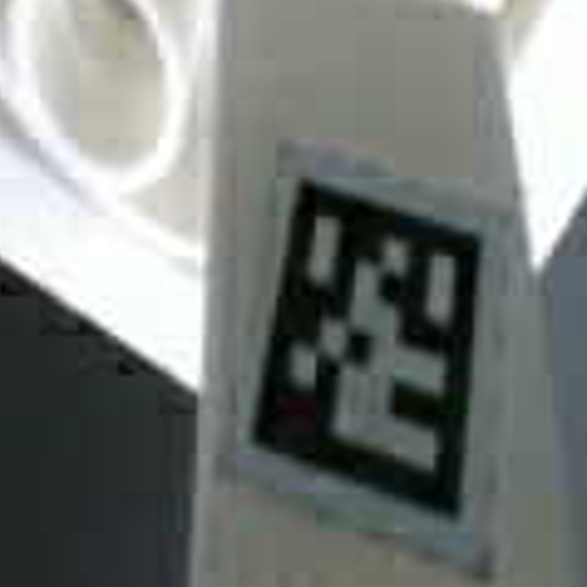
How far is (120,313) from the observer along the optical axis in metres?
0.17

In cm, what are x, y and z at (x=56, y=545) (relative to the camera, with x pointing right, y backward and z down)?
(-8.2, -27.5, 4.9)

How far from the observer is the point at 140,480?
251mm

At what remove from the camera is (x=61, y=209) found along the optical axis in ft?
0.53

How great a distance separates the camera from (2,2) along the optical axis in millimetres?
147

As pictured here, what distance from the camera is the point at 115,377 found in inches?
9.11

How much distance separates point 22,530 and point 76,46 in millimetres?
146

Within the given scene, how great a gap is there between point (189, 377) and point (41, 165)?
0.04 metres

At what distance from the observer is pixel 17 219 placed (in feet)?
0.54

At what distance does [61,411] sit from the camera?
0.24 metres

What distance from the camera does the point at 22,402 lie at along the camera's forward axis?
0.797 ft

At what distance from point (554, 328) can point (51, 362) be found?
0.468 ft

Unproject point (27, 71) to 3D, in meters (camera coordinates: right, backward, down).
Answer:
(-0.049, -0.146, -0.023)

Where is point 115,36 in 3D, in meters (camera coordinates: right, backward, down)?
(-0.037, -0.166, -0.030)

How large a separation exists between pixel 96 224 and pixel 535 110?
0.286ft

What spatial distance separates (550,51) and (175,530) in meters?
0.17

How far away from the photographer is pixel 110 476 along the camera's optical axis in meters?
0.25
